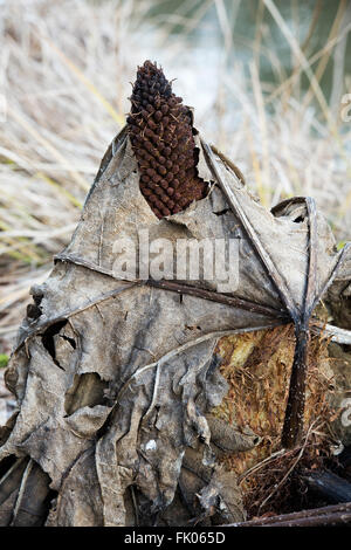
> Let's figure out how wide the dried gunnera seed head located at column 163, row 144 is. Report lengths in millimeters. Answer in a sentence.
Side to side, the width of the dried gunnera seed head located at column 163, row 144 is about 120 millimeters.
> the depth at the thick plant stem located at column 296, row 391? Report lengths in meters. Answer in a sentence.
The distance between the lens and the thick plant stem located at column 296, row 391 is 1.719 meters.
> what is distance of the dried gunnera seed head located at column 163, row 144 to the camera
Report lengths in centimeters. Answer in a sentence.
The depth of the dried gunnera seed head located at column 163, row 144 is 171.0 centimeters.
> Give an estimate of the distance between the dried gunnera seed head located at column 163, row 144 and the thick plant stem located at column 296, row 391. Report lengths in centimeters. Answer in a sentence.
As the crow flies, the dried gunnera seed head located at column 163, row 144 to the thick plant stem located at column 296, row 391 is 55.1 centimeters.
